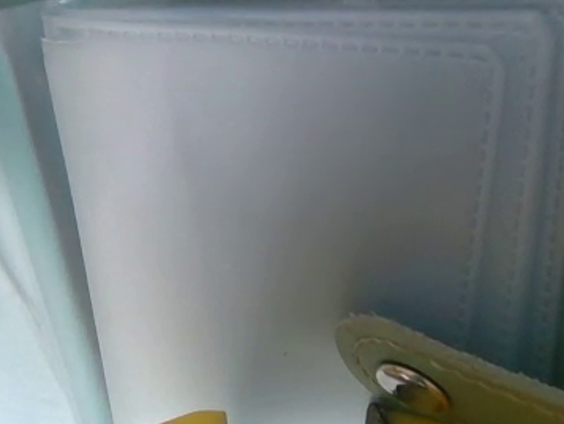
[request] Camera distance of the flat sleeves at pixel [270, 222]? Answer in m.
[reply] 0.081 meters
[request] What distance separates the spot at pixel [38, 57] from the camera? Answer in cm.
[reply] 8.8 centimeters
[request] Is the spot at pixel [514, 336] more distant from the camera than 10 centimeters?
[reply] No
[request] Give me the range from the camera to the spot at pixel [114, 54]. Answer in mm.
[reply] 81 millimeters
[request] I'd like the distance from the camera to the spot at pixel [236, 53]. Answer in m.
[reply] 0.074 meters
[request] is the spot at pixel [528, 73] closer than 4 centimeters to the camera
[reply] No
